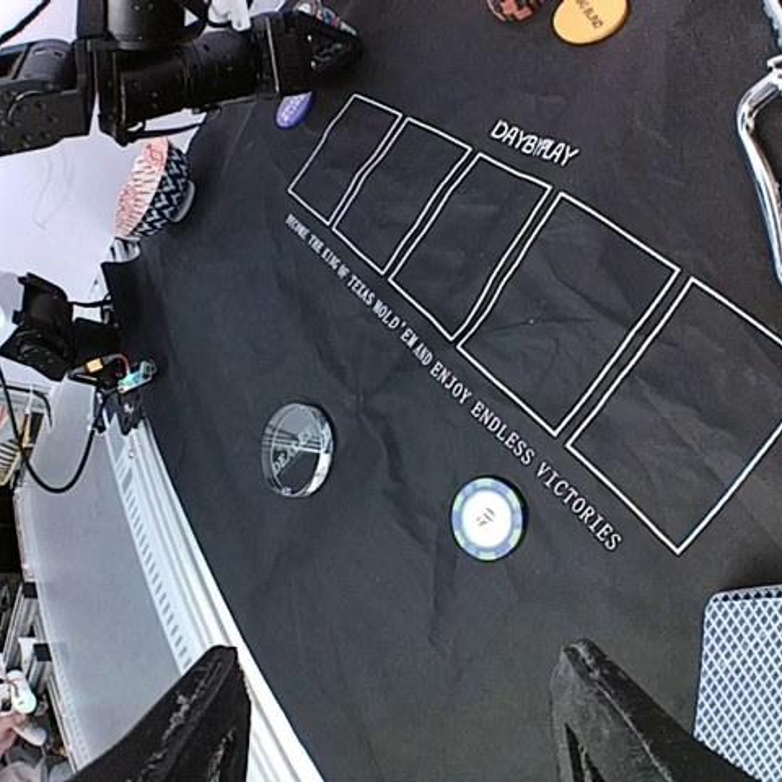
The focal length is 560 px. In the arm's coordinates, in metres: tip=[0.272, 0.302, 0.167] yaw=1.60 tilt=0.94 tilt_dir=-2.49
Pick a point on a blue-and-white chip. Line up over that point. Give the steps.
Blue-and-white chip: pixel (489, 517)
Spot straight below the gripper: (632, 585)
Offset right in the image ≈ -0.068 m
Offset up in the image ≈ 0.036 m
Image right, in the arm's axes = (cos(yaw), sin(yaw)) = (cos(1.60), sin(1.60)) = (-0.029, 1.000)
Image up, in the arm's axes = (-sin(yaw), cos(yaw)) = (-1.000, -0.029)
Move = offset right × image right + offset up × image up = -0.068 × (-0.029, 1.000) + 0.036 × (-1.000, -0.029) = (-0.034, -0.069) m
Target = tip + move = (0.272, 0.302) + (-0.034, -0.069) = (0.238, 0.233) m
Distance to move = √((-0.034)² + (-0.069)²) = 0.077 m
Lined up before the move (within 0.02 m)? 0.077 ≥ 0.02, so no
